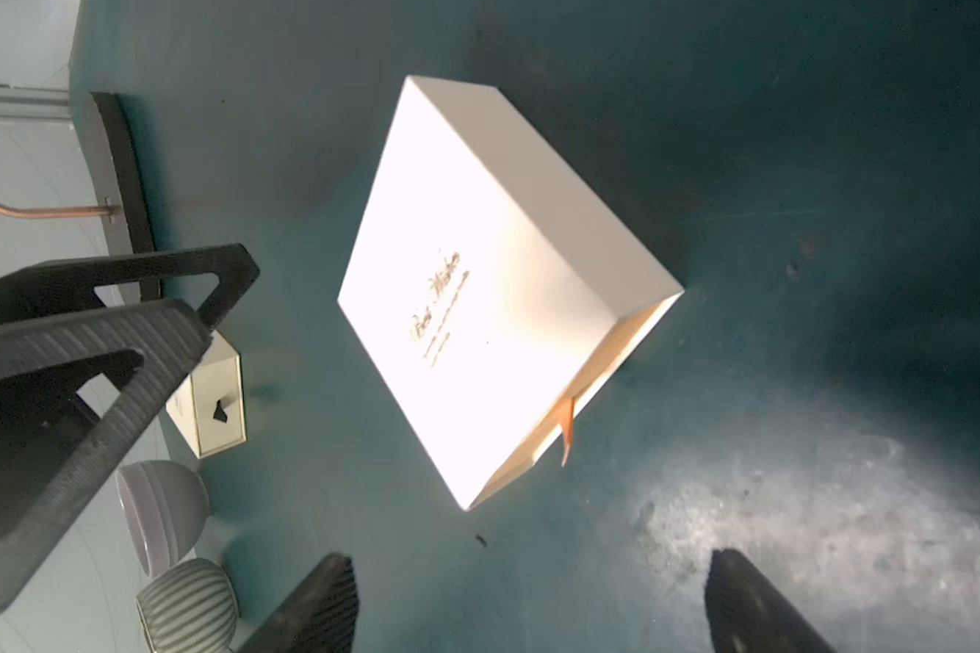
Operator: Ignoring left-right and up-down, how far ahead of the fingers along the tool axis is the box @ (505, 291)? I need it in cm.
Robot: The box @ (505, 291) is 5.5cm ahead.
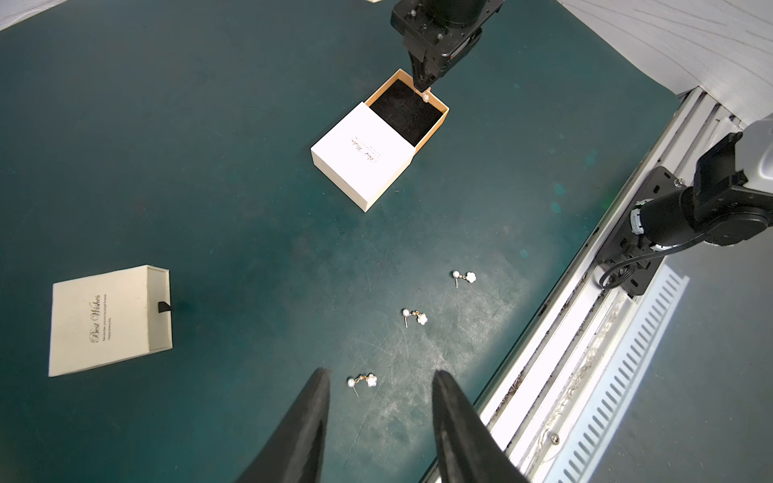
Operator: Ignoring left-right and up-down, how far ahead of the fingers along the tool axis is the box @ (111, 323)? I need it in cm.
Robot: The box @ (111, 323) is 12.6cm ahead.
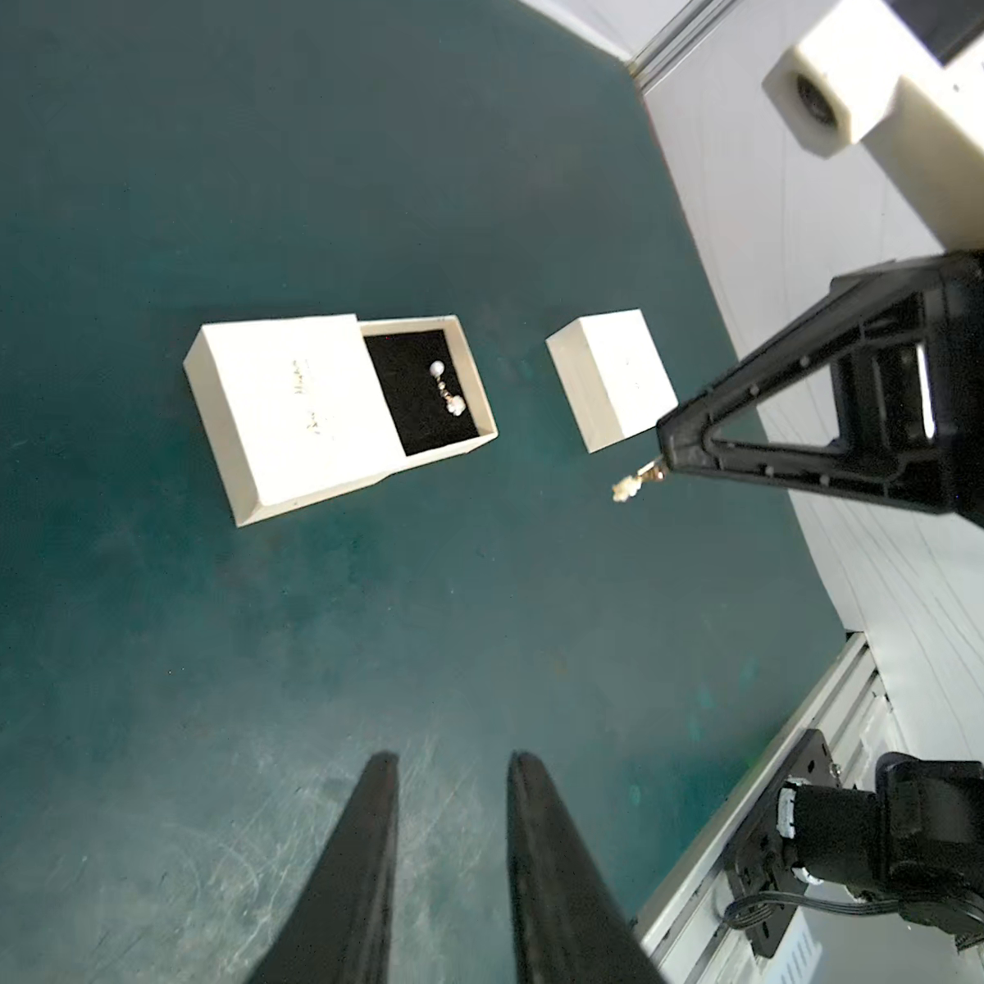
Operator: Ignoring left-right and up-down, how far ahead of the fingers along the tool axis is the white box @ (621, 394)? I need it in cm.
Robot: The white box @ (621, 394) is 32.8cm ahead.
